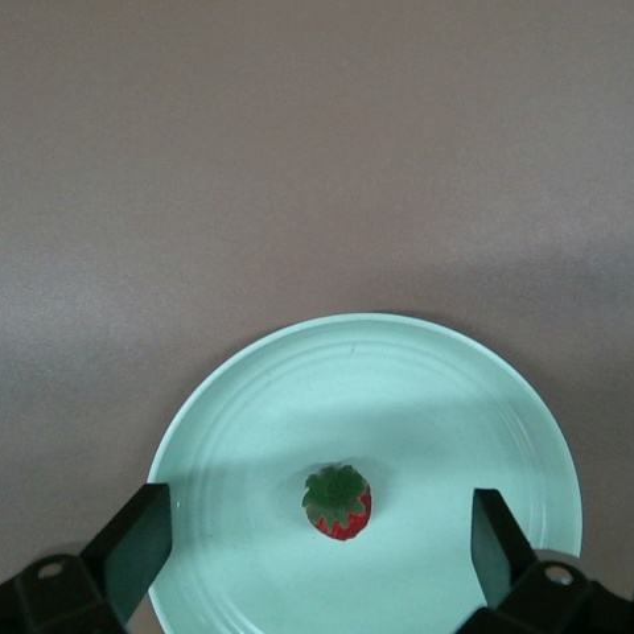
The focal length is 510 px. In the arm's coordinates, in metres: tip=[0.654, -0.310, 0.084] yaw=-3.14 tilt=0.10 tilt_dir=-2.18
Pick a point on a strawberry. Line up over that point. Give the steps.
Strawberry: pixel (337, 501)
Where the gripper would land: (323, 449)
Offset right in the image ≈ 0.006 m
Offset up in the image ≈ -0.017 m
Image right, in the arm's axes = (cos(yaw), sin(yaw)) = (cos(-3.14), sin(-3.14)) = (-1.000, -0.002)
Image up, in the arm's axes = (-sin(yaw), cos(yaw)) = (0.002, -1.000)
Move = offset right × image right + offset up × image up = 0.006 × (-1.000, -0.002) + (-0.017) × (0.002, -1.000) = (-0.006, 0.017) m
Goal = tip + move = (0.654, -0.310) + (-0.006, 0.017) = (0.648, -0.293) m
Length of the move = √((-0.006)² + 0.017²) = 0.018 m
Lined up to begin with (within 0.02 m)? 0.018 < 0.02, so yes
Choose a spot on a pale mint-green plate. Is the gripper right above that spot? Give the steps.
Pale mint-green plate: pixel (390, 395)
Where the gripper would land: (323, 449)
Offset right in the image ≈ 0.033 m
Offset up in the image ≈ 0.026 m
Image right, in the arm's axes = (cos(yaw), sin(yaw)) = (cos(-3.14), sin(-3.14)) = (-1.000, -0.002)
Image up, in the arm's axes = (-sin(yaw), cos(yaw)) = (0.002, -1.000)
Move = offset right × image right + offset up × image up = 0.033 × (-1.000, -0.002) + 0.026 × (0.002, -1.000) = (-0.033, -0.026) m
Goal = tip + move = (0.654, -0.310) + (-0.033, -0.026) = (0.621, -0.336) m
Length of the move = √((-0.033)² + (-0.026)²) = 0.042 m
Lined up (within 0.02 m)? 0.042 ≥ 0.02, so no
